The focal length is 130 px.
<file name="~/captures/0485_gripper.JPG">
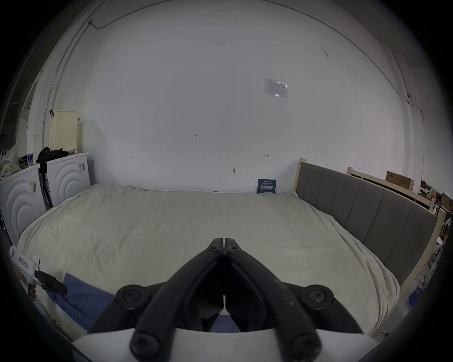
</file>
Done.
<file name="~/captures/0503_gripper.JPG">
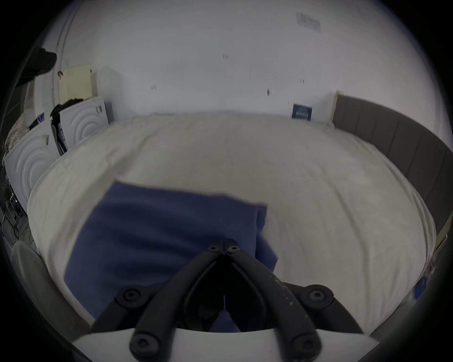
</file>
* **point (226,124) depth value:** 552 mm
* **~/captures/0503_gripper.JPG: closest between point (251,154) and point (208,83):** Point (251,154)
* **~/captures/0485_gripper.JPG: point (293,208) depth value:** 814 mm
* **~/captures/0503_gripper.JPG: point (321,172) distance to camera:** 269 mm
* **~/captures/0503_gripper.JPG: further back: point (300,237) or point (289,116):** Point (289,116)
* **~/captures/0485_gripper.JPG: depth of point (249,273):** 61 mm
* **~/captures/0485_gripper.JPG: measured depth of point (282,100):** 1005 mm
